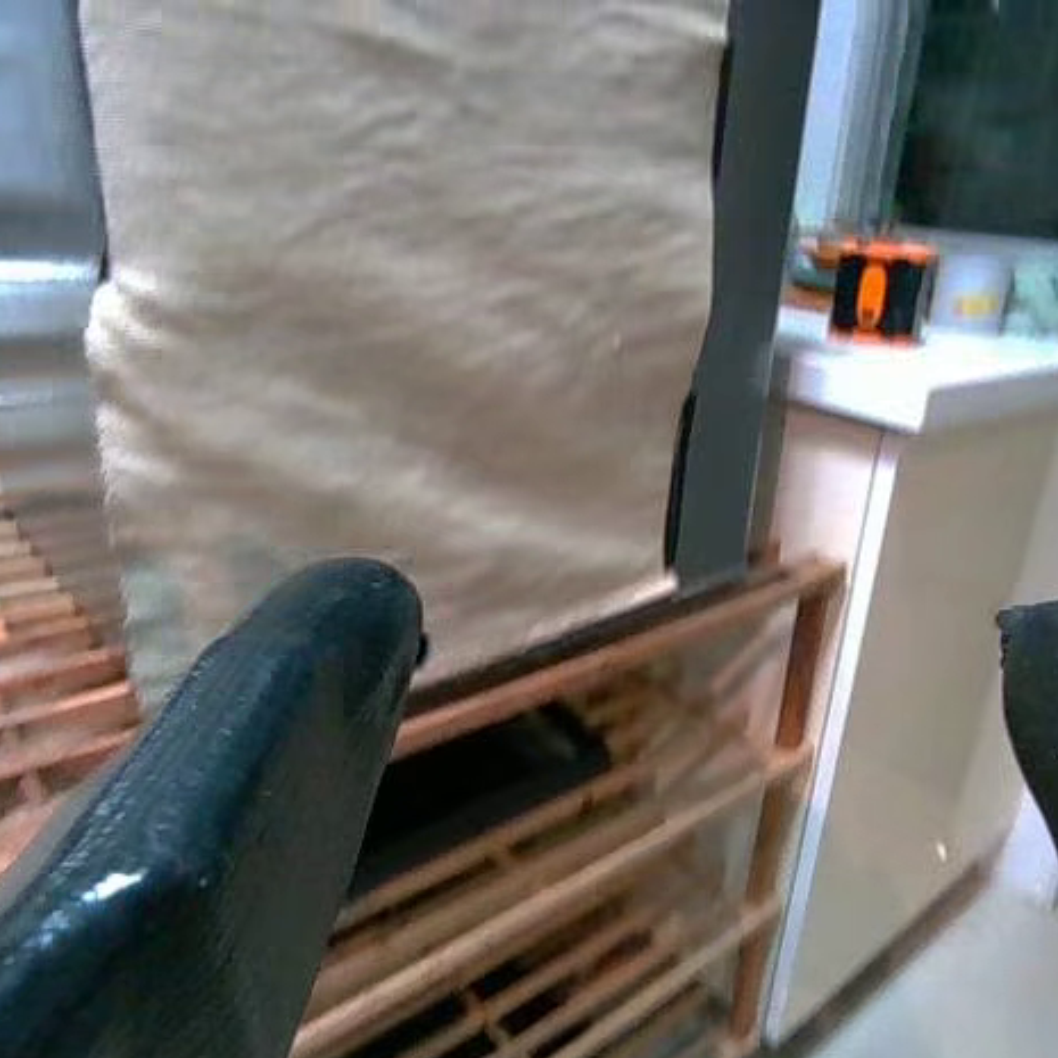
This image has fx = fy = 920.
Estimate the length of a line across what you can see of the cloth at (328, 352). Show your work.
Real size ≈ 30.4 cm
Opposite edges: (89, 352), (697, 352)
Size in pixels = 697 − 89 = 608 px
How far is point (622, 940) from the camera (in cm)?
80.9
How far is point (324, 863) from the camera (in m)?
0.076
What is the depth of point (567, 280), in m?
0.452
